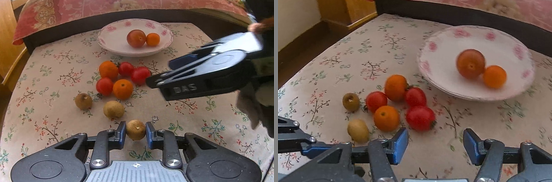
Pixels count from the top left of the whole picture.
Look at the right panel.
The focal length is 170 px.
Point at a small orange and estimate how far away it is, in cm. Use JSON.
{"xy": [494, 76], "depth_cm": 21.8}
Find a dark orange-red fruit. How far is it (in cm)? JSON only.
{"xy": [471, 63], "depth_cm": 22.6}
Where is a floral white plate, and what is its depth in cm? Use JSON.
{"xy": [440, 53], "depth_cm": 28.7}
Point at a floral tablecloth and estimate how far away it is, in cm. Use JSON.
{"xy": [547, 121], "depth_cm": 19.6}
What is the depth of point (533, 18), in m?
0.262
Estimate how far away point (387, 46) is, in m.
0.331
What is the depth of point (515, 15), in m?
0.281
